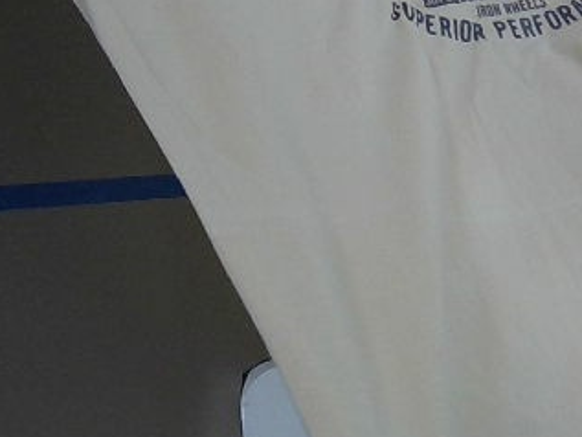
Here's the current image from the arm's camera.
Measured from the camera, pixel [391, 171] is 0.286 metres away.
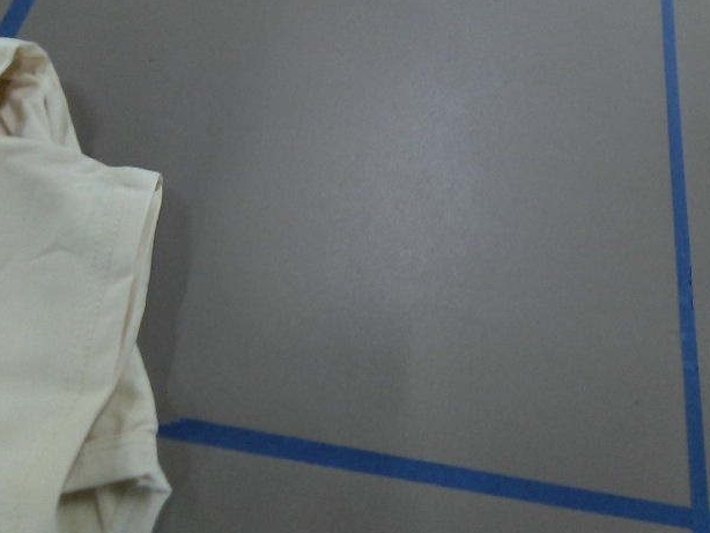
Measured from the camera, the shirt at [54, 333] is 0.228 metres away.
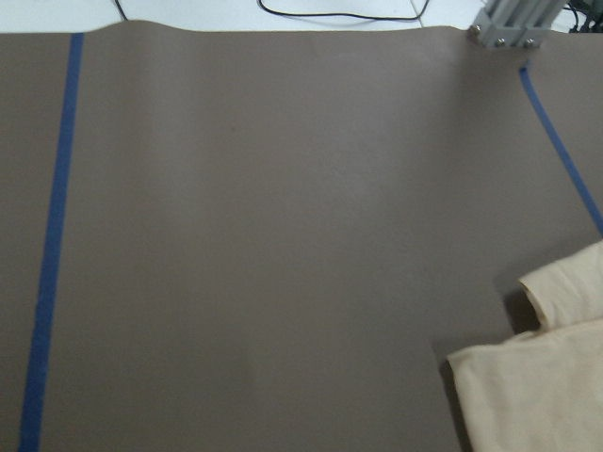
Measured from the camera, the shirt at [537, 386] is 0.275 metres away.
